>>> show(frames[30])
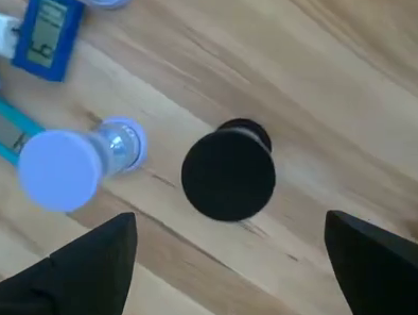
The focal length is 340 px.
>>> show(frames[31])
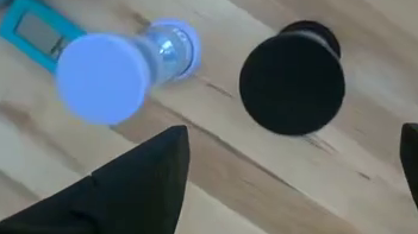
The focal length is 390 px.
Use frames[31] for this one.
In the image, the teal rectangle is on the left.
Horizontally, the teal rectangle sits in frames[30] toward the left.
